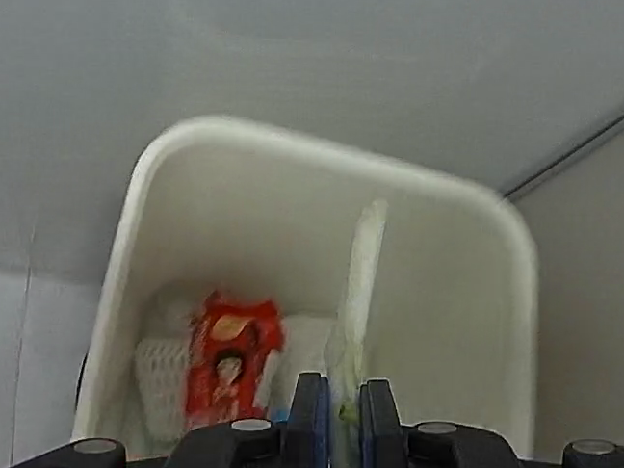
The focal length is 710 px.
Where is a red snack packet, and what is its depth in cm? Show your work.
Location: (232, 338)
Opposite edges: (188, 358), (262, 370)
Apparent span = √((262 − 188)² + (370 − 358)²) = 75 px
True span ≈ 5.4 cm
Depth = focal length × true span ÷ apparent span = 710 × 5.4 ÷ 75 = 51.1 cm
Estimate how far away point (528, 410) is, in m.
0.337
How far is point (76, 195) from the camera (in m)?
0.514
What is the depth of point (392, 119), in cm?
39.2
